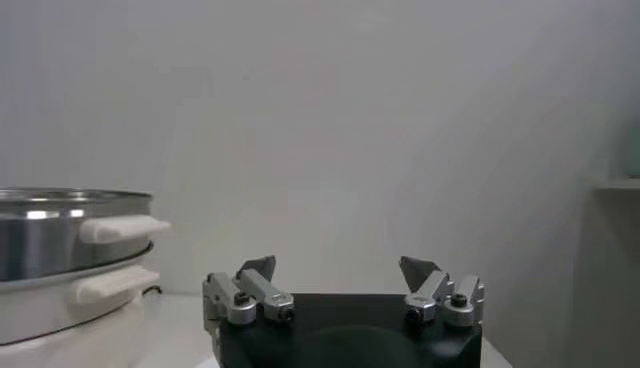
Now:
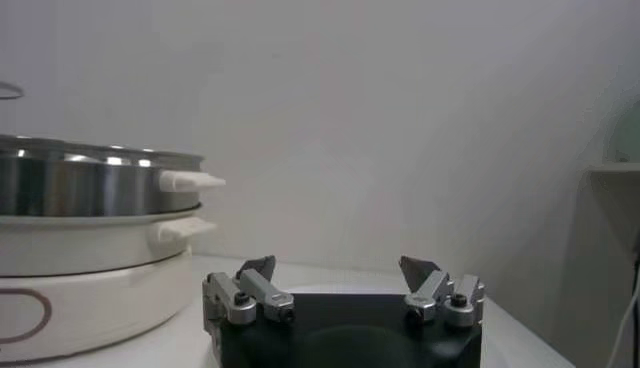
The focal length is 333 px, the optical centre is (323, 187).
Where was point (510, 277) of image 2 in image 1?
[513, 310]
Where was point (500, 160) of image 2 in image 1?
[495, 181]
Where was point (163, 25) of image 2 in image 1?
[132, 53]
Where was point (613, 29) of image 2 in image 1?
[612, 34]
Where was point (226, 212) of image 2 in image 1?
[200, 246]
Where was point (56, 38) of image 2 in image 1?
[24, 71]
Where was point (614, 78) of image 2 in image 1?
[617, 87]
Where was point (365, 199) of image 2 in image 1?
[348, 228]
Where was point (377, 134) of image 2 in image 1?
[359, 157]
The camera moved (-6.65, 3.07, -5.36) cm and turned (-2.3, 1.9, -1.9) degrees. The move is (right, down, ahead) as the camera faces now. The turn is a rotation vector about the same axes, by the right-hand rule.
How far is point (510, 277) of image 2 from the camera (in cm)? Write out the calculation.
In image 1: (513, 310)
Lens distortion: small
Without the rotation = (513, 310) rotated by (2.3, -1.9, 1.9) degrees = (492, 299)
Shift in y = 299 - 277 = 22 px
Pixels from centre = 299 - 187 = 112 px
Depth = (focal length * move down - pixels from centre * move ahead) / shift = (333 * 3.07 - 112 * (-5.36)) / 22 = (1022.31 - (-600.32)) / 22 = 1622.63 / 22 = 73.8 cm
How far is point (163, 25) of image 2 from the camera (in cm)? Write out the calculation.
In image 1: (132, 53)
Lens distortion: small
Without the rotation = (132, 53) rotated by (2.3, -1.9, 1.9) degrees = (118, 28)
Shift in x = 118 - 163 = -45 px
Pixels from centre = 118 - 323 = -205 px
Depth = (focal length * move right - pixels from centre * move ahead) / shift = (333 * (-6.65) - (-205) * (-5.36)) / (-45) = (-2214.45 - 1098.8) / (-45) = -3313.25 / (-45) = 73.6 cm
